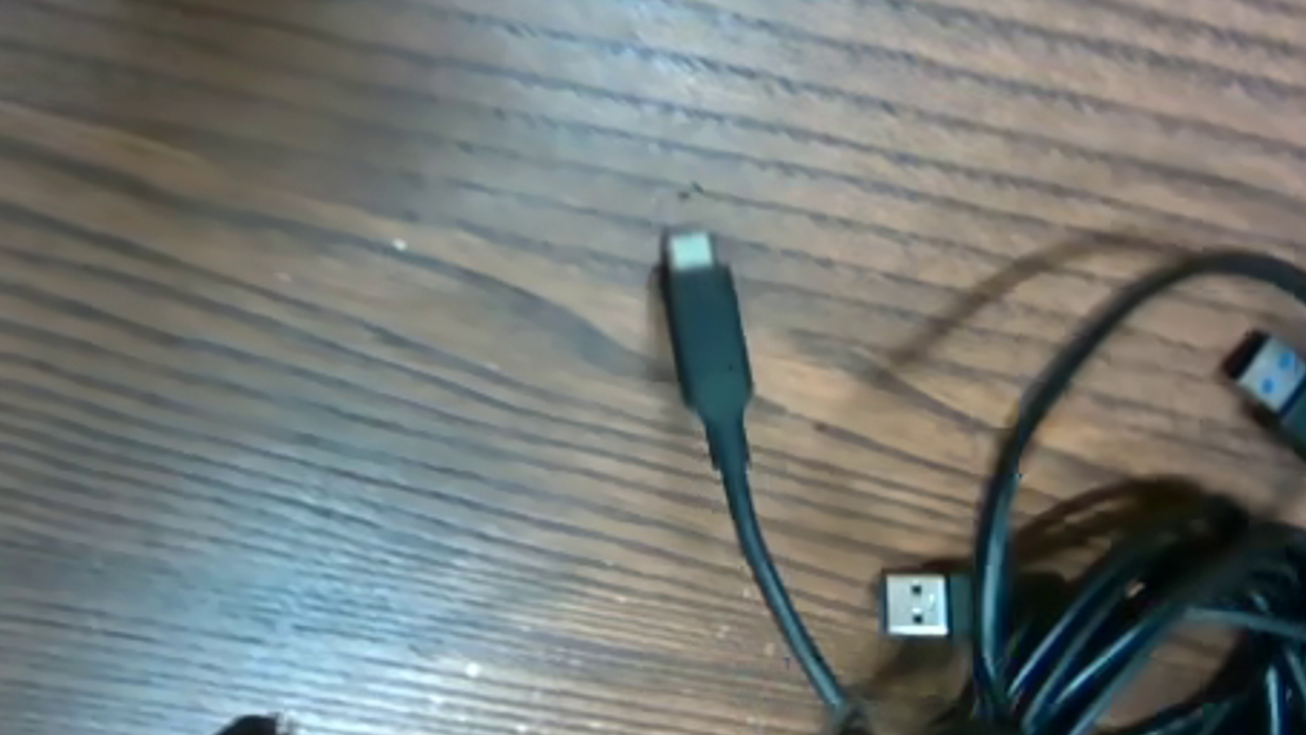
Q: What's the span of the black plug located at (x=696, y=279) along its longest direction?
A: ~4.5 cm.
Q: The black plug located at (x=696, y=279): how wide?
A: ~1.2 cm.
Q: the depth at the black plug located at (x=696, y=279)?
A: ~16.2 cm.
